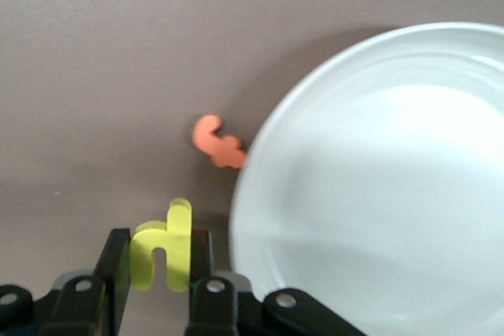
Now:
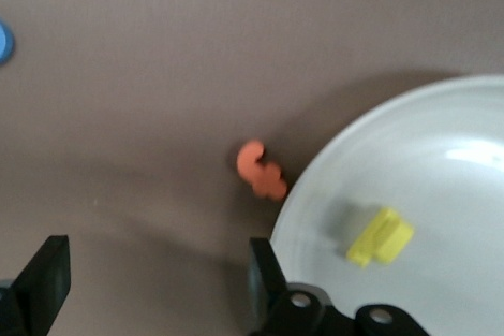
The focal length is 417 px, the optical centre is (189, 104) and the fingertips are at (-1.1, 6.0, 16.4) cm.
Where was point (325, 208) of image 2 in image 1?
[276, 179]
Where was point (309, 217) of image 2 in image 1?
[261, 191]
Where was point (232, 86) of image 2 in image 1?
[182, 60]
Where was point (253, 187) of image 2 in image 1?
[212, 159]
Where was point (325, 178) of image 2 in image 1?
[274, 148]
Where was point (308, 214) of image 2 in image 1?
[260, 188]
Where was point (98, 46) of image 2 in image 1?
[43, 35]
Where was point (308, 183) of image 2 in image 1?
[257, 156]
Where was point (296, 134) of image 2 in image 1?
[249, 102]
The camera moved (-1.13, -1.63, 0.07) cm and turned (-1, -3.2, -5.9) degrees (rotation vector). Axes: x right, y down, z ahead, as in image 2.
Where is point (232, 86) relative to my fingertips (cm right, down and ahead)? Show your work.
Match in image 1: (182, 60)
Lens distortion: small
With the camera's turn undone = (182, 60) rotated by (1, 3.2, 5.9) degrees = (210, 53)
Parallax in y = 53 − 86 = -33 px
Pixels from centre = 53 − 104 = -51 px
Depth = (focal length × move down − pixels from centre × move ahead) / parallax = (417 × (-1.63) − (-51) × 0.07) / (-33) = (-679.71 − (-3.57)) / (-33) = -676.14 / (-33) = 20.5 cm
Right of the camera = (x − centre x) × depth / focal length = (232 − 189) × 20.5 / 417 = 2.1 cm
Down from the camera = (y − centre y) × depth / focal length = (86 − 104) × 20.5 / 417 = -0.9 cm
From the fingertips = (right, down, depth) − fingertips = (2.1, -0.9, 20.5) − (-1.1, 6.0, 16.4) = (3.2, -6.9, 4.1) cm
Between the fingers? no
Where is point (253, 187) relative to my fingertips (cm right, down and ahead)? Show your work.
Match in image 1: (212, 159)
Lens distortion: small
With the camera's turn undone = (212, 159) rotated by (1, 3.2, 5.9) degrees = (230, 155)
Parallax in y = 155 − 187 = -32 px
Pixels from centre = 155 − 104 = 51 px
Depth = (focal length × move down − pixels from centre × move ahead) / parallax = (417 × (-1.63) − 51 × 0.07) / (-32) = (-679.71 − 3.57) / (-32) = -683.28 / (-32) = 21.4 cm
Right of the camera = (x − centre x) × depth / focal length = (253 − 189) × 21.4 / 417 = 3.3 cm
Down from the camera = (y − centre y) × depth / focal length = (187 − 104) × 21.4 / 417 = 4.3 cm
From the fingertips = (right, down, depth) − fingertips = (3.3, 4.3, 21.4) − (-1.1, 6.0, 16.4) = (4.4, -1.7, 5.0) cm
Between the fingers? no
